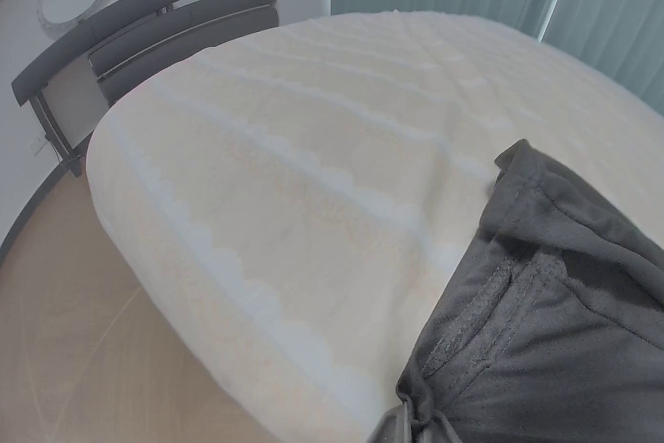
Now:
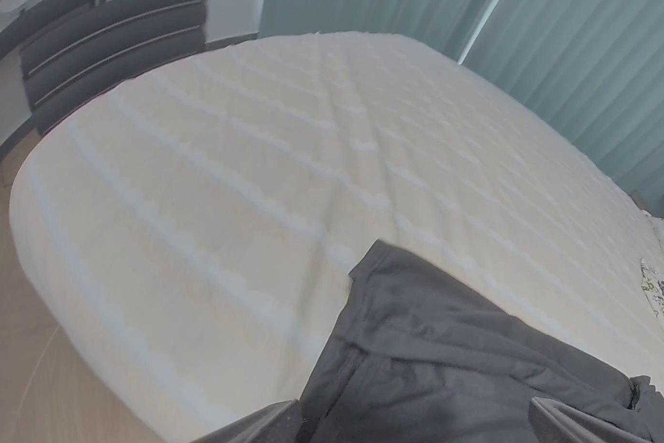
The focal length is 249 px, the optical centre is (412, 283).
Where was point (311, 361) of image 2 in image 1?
[442, 271]
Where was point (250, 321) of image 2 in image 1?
[357, 215]
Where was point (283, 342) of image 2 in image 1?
[402, 243]
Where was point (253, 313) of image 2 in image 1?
[362, 207]
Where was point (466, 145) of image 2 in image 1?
[572, 98]
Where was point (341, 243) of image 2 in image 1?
[468, 153]
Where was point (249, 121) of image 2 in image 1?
[347, 64]
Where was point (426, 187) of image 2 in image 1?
[546, 123]
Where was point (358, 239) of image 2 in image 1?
[485, 154]
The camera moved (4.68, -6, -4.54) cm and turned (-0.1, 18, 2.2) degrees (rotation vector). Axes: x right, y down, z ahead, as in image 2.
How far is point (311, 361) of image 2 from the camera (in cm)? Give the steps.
Same point in image 1: (442, 271)
Lens distortion: too large to triangulate
Depth by eye ≈ 16.1 cm
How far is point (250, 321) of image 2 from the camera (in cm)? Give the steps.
Same point in image 1: (357, 215)
Lens distortion: too large to triangulate
Depth by eye ≈ 15.5 cm
